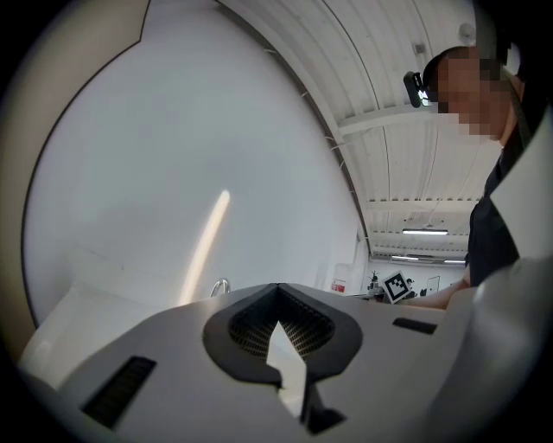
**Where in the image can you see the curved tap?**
(x=219, y=287)

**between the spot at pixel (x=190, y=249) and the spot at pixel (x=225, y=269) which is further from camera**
spot at pixel (x=225, y=269)

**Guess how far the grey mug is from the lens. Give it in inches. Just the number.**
no grey mug in this image

